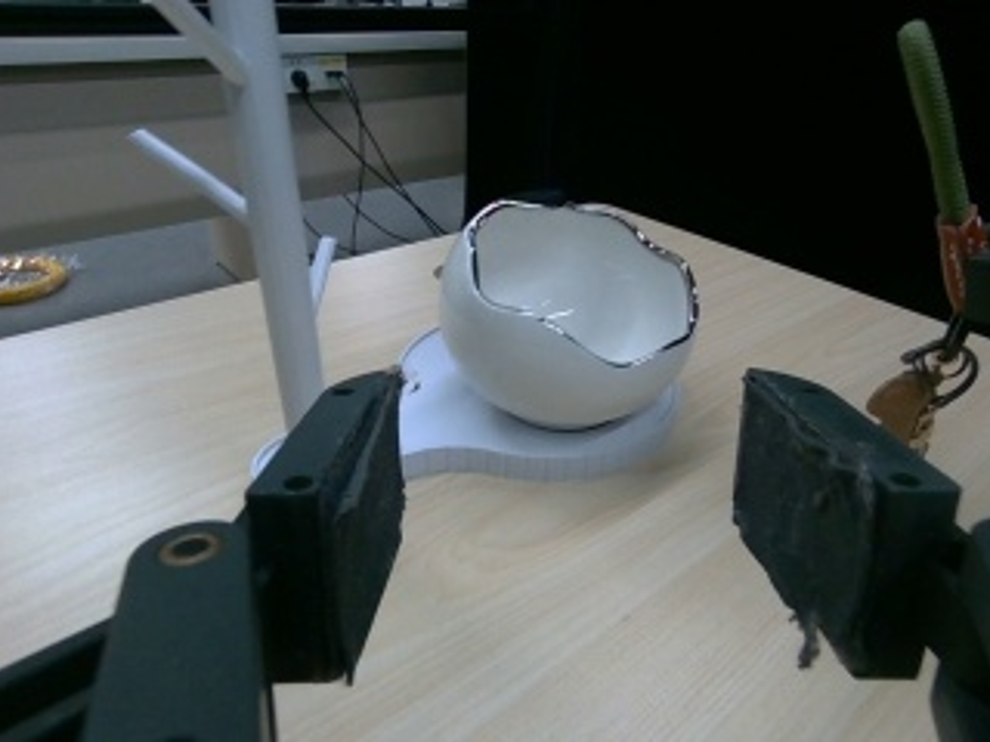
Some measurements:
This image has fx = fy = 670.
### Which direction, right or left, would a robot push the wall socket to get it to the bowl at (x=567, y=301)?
right

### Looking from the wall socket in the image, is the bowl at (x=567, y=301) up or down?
down

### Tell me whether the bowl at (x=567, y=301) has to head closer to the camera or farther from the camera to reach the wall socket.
farther

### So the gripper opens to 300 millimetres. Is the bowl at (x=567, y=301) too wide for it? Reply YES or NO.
NO

